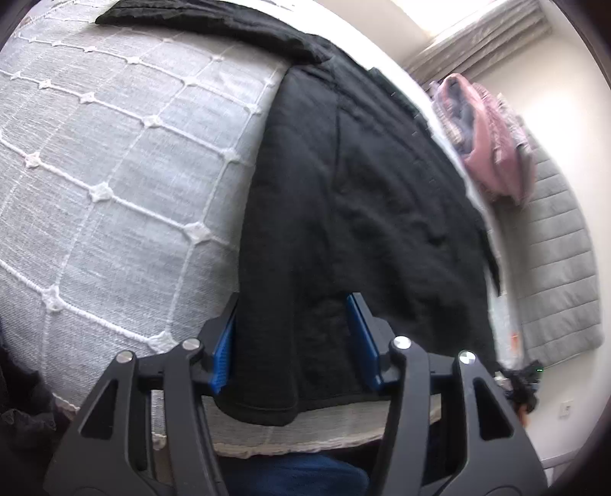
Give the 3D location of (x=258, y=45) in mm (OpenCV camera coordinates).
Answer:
(-57, -286, 250)

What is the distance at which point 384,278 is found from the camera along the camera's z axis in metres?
0.200

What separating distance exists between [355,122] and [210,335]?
0.311 m

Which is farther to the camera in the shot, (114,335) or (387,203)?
(387,203)

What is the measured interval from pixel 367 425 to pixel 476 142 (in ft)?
4.214

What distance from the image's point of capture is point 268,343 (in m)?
0.092

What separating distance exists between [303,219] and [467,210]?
586 millimetres

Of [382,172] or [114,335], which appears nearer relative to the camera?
[114,335]

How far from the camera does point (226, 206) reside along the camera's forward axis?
0.446 ft

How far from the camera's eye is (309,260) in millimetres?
149

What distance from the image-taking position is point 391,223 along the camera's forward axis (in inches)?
9.45

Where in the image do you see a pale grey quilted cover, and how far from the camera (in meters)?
[115,172], 0.099 meters

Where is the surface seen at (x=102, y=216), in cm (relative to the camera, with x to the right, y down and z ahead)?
(-10.0, -1.3, 8.9)

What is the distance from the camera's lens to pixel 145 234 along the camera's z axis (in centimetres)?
10.2

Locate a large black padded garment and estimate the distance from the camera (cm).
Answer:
[355,198], 21.9 cm

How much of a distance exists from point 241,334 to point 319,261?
80 mm

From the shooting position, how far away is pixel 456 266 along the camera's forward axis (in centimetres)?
33.4

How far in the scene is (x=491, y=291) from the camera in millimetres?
520

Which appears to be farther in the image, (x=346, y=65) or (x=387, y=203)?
(x=346, y=65)
